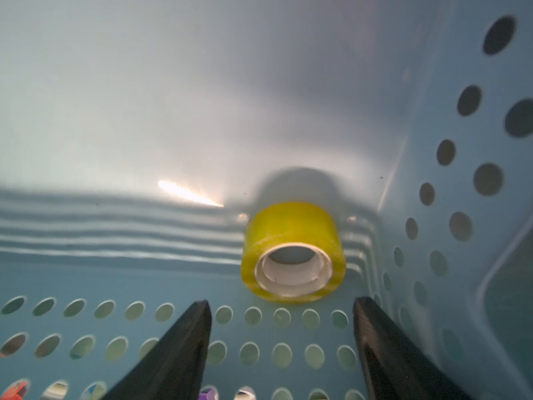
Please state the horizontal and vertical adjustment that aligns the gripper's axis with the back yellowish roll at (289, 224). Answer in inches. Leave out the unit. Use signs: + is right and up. (0.2, 1.4)
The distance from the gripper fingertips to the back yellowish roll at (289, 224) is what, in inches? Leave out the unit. 1.5
